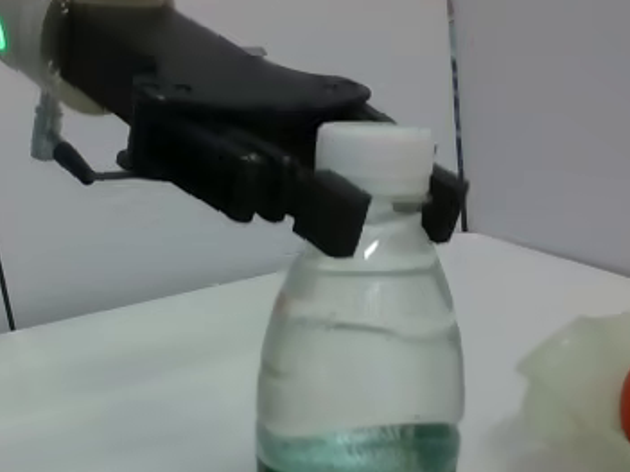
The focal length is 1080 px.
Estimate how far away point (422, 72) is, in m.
0.900
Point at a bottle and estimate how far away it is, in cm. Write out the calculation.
Location: (359, 375)
Opposite edges: (257, 433), (458, 440)
Size in pixels = sqrt((458 - 257)^2 + (440 - 433)^2) = 201 px
Actual size: about 5.8 cm
Distance from the camera = focal length * actual size / size in pixels = 1080 * 5.8 / 201 = 31.2 cm
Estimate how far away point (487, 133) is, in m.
0.888
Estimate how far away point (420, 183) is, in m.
0.299
